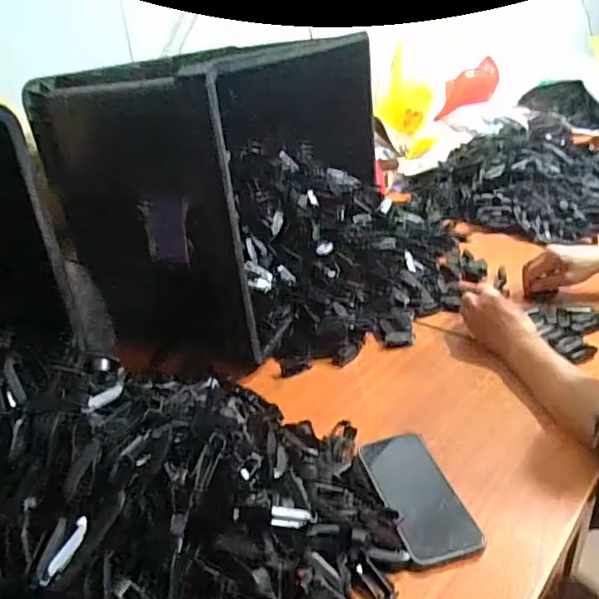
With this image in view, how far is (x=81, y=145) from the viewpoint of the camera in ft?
2.699

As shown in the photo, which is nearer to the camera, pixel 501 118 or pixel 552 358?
pixel 552 358

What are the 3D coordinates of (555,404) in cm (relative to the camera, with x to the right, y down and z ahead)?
(31.1, 12.7, 66.9)

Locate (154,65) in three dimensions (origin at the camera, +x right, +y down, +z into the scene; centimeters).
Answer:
(-25.1, -40.4, 95.3)

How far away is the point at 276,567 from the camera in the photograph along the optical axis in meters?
0.474

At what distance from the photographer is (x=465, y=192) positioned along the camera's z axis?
4.311 feet

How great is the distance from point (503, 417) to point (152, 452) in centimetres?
43.1

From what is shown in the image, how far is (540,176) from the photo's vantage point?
1233mm

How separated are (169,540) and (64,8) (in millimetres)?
1020

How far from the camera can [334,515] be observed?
52.7 cm

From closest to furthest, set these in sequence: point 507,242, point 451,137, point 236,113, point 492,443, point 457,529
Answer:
point 457,529
point 492,443
point 236,113
point 507,242
point 451,137

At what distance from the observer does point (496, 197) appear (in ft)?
4.057

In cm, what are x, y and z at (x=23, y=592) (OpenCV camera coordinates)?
(-19.6, 20.8, 39.1)

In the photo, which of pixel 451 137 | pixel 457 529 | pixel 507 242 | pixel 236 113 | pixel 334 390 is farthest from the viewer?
pixel 451 137

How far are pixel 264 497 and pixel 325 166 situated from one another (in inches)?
30.47

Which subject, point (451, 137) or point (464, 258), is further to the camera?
point (451, 137)

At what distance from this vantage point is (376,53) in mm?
1773

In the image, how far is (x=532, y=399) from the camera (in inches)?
27.38

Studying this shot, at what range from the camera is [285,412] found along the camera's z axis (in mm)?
714

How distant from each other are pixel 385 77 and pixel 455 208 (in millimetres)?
724

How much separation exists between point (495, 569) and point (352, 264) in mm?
556

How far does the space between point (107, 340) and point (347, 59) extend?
2.266 feet

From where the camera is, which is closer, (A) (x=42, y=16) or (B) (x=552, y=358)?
(B) (x=552, y=358)
